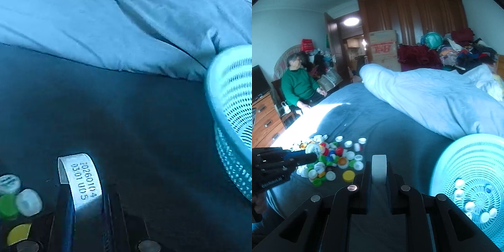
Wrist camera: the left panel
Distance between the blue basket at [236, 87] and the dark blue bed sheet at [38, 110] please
roughly 34.8 cm
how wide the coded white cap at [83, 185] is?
Looks like 1.4 cm.
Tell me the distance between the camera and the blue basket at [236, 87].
44.8 cm or so.
